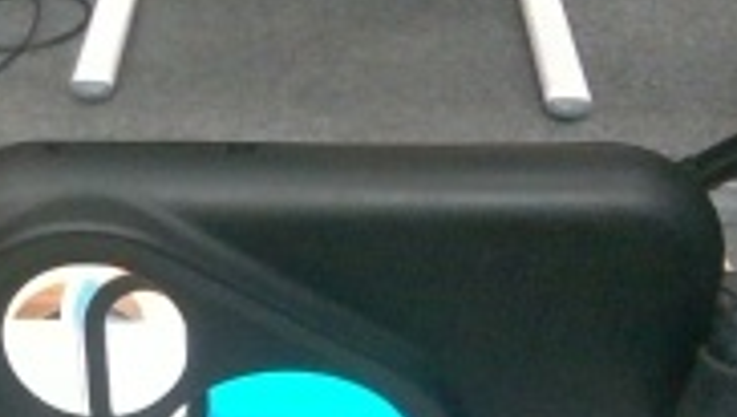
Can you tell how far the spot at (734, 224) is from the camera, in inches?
Around 53.2 inches.
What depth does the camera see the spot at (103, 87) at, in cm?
Around 137.1 centimeters.
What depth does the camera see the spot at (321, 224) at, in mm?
Around 80 millimeters.
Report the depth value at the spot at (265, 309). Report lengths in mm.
Around 80 millimeters.
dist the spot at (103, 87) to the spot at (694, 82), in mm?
Around 974 millimeters.
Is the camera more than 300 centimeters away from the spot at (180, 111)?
No.
